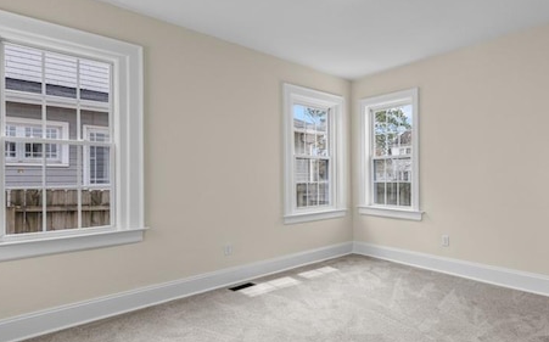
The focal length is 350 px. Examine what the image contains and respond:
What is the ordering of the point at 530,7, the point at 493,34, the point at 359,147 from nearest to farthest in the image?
the point at 530,7, the point at 493,34, the point at 359,147

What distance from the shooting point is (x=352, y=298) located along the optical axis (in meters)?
3.31

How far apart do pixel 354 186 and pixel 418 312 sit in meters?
2.50

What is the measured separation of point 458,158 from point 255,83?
8.37ft

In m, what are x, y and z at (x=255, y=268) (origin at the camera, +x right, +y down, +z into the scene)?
(-0.20, 1.12, 4.11)

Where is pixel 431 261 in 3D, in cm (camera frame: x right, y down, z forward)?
(195, 111, 417)

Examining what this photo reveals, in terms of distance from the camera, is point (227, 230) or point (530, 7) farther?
point (227, 230)

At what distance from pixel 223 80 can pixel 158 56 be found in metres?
0.70

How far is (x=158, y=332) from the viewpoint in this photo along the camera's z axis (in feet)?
9.19

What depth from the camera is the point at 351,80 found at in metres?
5.23

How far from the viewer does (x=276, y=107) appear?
14.5 feet

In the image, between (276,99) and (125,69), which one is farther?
(276,99)

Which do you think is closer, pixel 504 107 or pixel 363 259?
pixel 504 107

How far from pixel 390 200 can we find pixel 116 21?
12.5 ft

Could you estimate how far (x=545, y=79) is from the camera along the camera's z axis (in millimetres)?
3170

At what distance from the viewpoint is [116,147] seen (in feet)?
10.8

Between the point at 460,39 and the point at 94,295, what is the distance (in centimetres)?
431

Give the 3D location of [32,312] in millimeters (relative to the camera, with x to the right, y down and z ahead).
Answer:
(-1789, 1058, 2857)

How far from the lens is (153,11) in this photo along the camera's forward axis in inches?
132

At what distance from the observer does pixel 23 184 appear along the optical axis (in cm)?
294

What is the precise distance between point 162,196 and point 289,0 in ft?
6.96

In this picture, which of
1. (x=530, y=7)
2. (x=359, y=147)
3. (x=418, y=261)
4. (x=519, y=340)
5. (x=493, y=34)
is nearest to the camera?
(x=519, y=340)

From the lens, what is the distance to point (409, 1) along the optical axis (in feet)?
9.46
